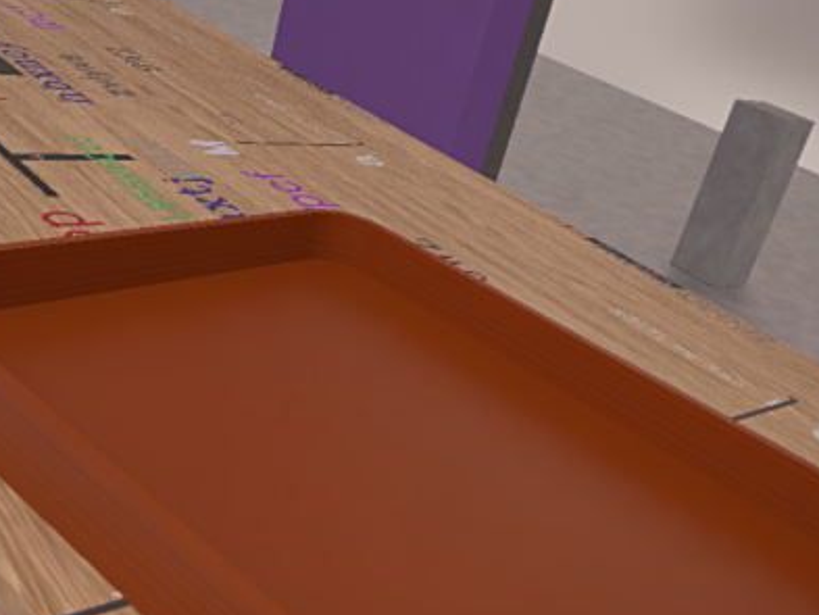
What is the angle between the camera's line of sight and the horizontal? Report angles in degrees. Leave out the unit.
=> 23
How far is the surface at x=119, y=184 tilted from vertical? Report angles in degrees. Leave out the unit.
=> 90
